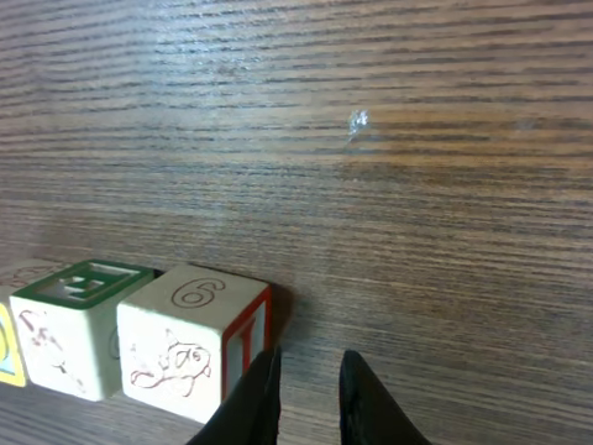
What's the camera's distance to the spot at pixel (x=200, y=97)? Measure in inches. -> 4.4 in
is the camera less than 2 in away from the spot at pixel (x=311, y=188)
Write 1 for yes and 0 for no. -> 0
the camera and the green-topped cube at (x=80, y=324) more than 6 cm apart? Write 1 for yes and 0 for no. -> 1
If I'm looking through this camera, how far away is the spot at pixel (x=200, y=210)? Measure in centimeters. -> 12.1 cm
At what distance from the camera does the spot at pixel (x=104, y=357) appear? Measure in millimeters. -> 116 mm
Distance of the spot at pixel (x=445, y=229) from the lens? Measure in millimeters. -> 98 mm
